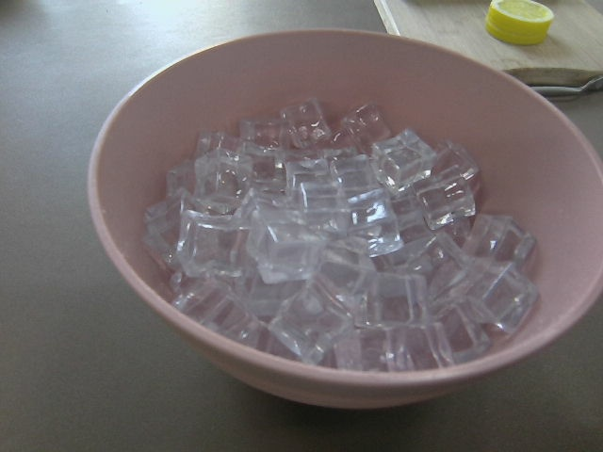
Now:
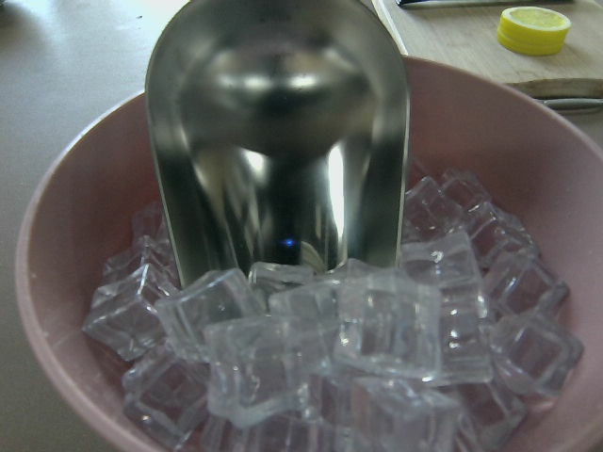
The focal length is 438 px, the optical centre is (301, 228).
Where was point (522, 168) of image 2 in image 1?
[508, 143]
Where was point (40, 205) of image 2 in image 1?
[97, 161]
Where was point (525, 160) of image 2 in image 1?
[511, 137]
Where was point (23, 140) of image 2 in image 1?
[34, 109]
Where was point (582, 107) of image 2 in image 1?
[560, 95]
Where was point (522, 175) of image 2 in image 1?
[508, 150]
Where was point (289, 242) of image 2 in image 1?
moved
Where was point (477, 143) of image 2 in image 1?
[469, 121]
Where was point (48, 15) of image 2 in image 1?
out of view
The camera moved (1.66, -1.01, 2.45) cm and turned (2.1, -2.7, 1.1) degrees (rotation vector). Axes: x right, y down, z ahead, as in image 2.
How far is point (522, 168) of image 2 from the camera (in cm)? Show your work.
In image 1: (508, 143)
Lens distortion: small
Corrected for the turn = (508, 143) rotated by (-2.1, 2.7, -1.1) degrees = (531, 154)
Parallax in y = 154 - 168 = -14 px
Pixels from centre = 154 - 228 = -74 px
Depth = (focal length * move down - pixels from centre * move ahead) / parallax = (438 * (-1.01) - (-74) * 2.45) / (-14) = (-442.38 - (-181.3)) / (-14) = -261.08 / (-14) = 18.6 cm
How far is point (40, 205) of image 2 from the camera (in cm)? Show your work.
In image 1: (97, 161)
Lens distortion: small
Corrected for the turn = (97, 161) rotated by (-2.1, 2.7, -1.1) degrees = (121, 182)
Parallax in x = 121 - 40 = 81 px
Pixels from centre = 121 - 301 = -180 px
Depth = (focal length * move right - pixels from centre * move ahead) / parallax = (438 * 1.66 - (-180) * 2.45) / 81 = (727.08 - (-441)) / 81 = 1168.08 / 81 = 14.4 cm
